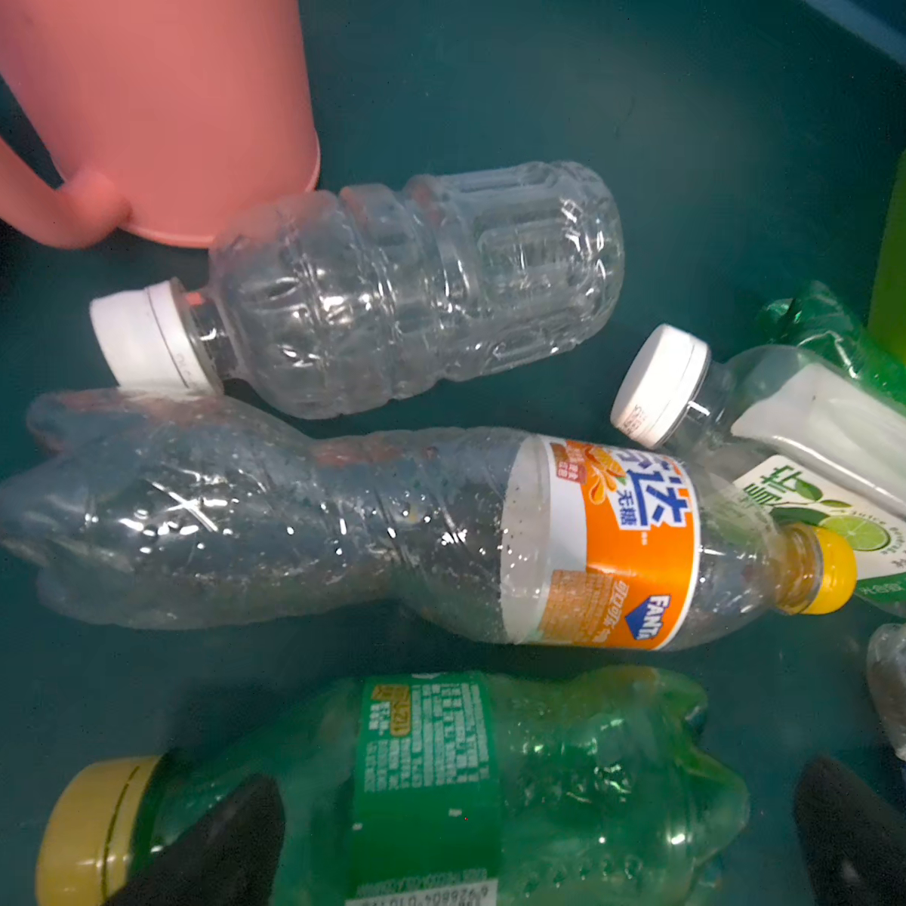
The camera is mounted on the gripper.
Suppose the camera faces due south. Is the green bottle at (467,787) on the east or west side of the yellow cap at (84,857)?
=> West.
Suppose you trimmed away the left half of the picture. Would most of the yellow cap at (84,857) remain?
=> No.
